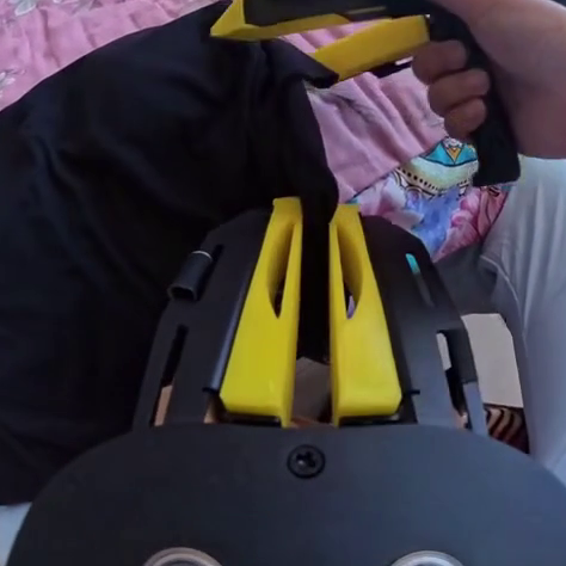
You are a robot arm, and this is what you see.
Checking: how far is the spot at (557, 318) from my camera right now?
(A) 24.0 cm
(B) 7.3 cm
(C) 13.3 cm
A
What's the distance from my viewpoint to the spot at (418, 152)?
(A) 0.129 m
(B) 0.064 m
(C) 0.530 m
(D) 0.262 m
D
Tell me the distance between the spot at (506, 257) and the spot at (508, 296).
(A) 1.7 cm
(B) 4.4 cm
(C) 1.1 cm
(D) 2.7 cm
B
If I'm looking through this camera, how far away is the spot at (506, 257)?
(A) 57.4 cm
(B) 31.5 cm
B
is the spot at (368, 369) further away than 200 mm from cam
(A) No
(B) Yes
A
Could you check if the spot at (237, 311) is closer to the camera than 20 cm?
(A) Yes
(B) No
A
